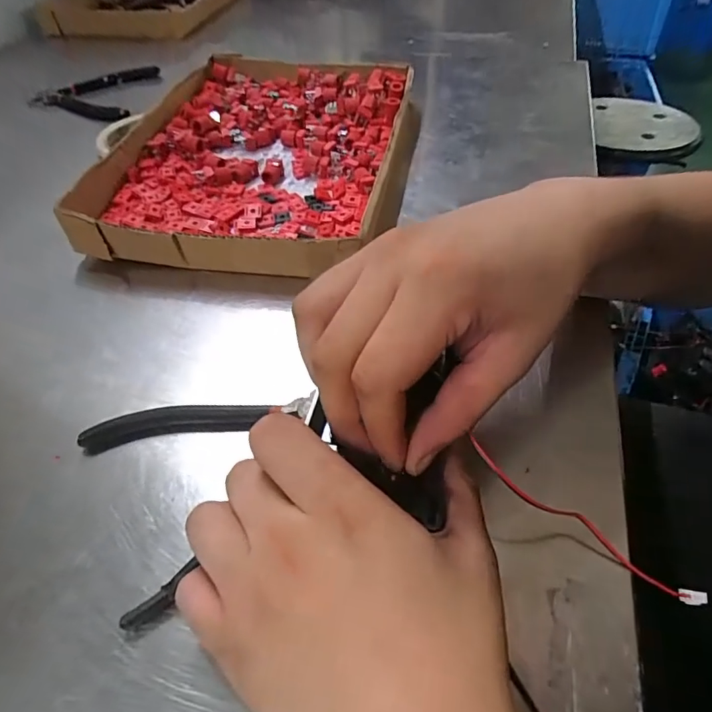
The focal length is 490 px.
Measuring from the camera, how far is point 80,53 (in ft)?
2.441

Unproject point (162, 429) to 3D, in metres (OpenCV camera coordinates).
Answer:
(-0.108, 0.041, 0.270)

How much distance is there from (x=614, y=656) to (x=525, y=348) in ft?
0.421

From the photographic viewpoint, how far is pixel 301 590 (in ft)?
0.525

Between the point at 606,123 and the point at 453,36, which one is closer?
the point at 453,36

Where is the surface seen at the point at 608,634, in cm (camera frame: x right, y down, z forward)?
(10.3, 11.4, 19.9)

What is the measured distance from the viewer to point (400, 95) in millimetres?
461

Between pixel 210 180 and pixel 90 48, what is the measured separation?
530mm

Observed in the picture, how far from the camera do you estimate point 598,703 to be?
184 millimetres

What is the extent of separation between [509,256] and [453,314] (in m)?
0.033

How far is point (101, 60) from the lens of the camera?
2.454ft

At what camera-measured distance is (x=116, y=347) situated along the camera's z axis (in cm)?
112.6

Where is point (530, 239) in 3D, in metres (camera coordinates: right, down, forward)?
(0.068, -0.045, 0.188)

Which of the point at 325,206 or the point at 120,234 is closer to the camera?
the point at 120,234

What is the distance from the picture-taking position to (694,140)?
3.311 ft

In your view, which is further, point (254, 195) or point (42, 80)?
point (42, 80)

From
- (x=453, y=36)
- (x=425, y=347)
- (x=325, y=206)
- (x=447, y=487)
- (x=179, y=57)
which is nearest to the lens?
(x=425, y=347)

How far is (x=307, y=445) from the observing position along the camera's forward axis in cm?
18.8

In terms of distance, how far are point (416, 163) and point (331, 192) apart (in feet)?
0.297

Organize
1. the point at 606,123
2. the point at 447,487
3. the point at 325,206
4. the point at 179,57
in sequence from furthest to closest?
the point at 606,123, the point at 179,57, the point at 325,206, the point at 447,487

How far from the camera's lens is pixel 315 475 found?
181 mm

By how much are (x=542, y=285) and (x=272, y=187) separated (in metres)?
0.293

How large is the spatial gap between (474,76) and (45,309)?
3.121 feet
